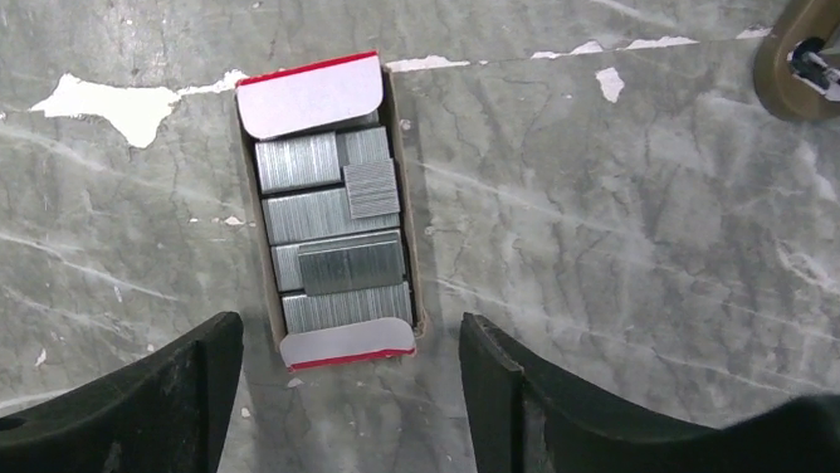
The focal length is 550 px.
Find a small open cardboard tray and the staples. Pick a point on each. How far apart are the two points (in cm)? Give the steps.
Small open cardboard tray: pixel (312, 94), depth: about 12.8 cm
Staples: pixel (331, 217), depth: about 14.0 cm
Gap in the image plane: about 2.8 cm
Depth gap = 14.0 - 12.8 = 1.2 cm
Total distance = sqrt(gap in the image plane^2 + depth gap^2) = sqrt(2.8^2 + 1.2^2) = 3.0 cm
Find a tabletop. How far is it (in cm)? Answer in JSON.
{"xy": [607, 248], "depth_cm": 15.0}
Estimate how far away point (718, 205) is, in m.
0.15
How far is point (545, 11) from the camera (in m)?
0.14
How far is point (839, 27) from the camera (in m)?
0.13
